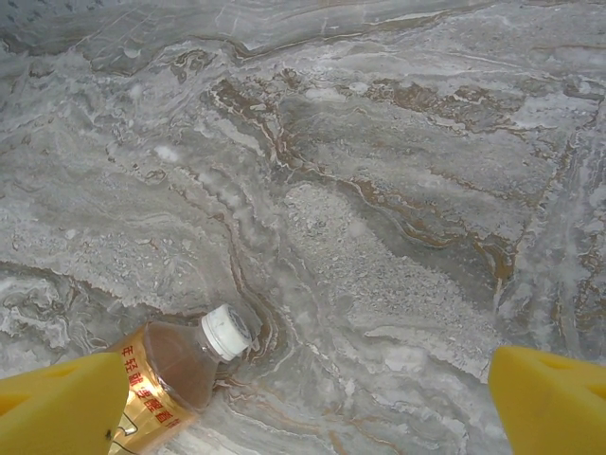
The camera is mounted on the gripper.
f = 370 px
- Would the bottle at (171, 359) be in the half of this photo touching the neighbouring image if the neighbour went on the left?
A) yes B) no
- A)
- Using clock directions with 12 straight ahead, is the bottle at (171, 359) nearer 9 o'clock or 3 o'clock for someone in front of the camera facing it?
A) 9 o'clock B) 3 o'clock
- B)
